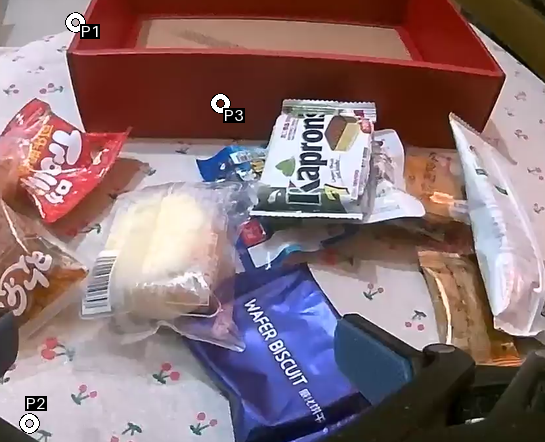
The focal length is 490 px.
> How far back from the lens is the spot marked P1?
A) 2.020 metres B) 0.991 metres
B
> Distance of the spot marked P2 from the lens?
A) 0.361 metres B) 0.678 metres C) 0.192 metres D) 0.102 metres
C
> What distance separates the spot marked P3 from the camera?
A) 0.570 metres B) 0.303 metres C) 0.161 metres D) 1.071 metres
B
